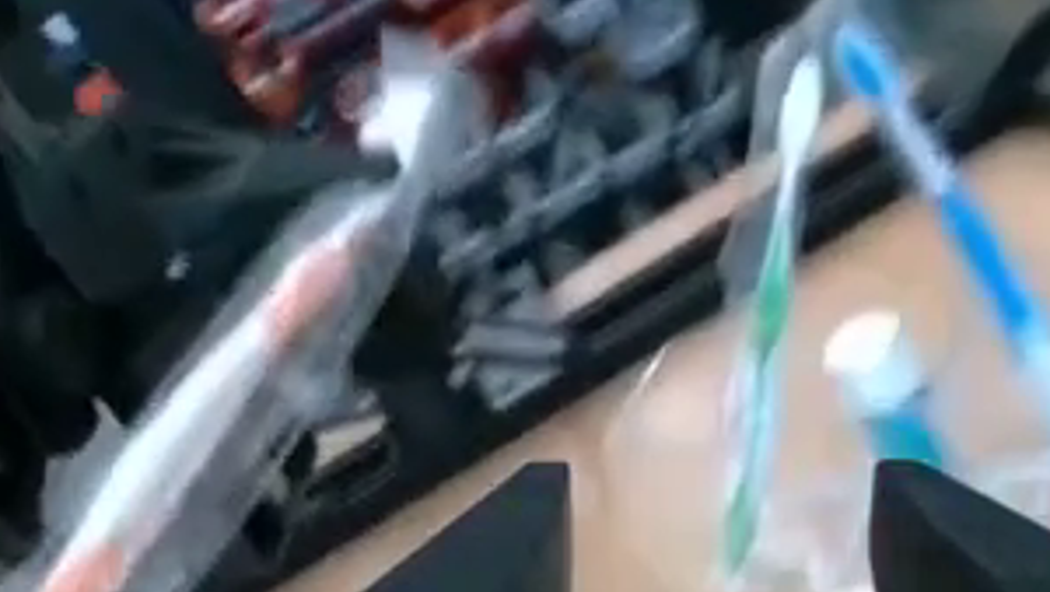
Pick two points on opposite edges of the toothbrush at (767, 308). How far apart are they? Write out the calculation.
Physical span ≈ 19.5 cm
Endpoints: (733, 577), (800, 63)
Span in the image = sqrt((800 - 733)^2 + (577 - 63)^2) = 518 px
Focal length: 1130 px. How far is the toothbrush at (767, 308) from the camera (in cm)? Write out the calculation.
Distance from the camera = focal length * physical span / span in the image = 1130 * 19.5 / 518 = 42.5 cm
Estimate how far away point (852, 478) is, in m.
0.446
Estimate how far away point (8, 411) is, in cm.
26.8
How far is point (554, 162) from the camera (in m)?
2.266
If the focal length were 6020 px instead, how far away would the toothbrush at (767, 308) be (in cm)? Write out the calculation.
Distance from the camera = focal length * physical span / span in the image = 6020 * 19.5 / 518 = 226.6 cm
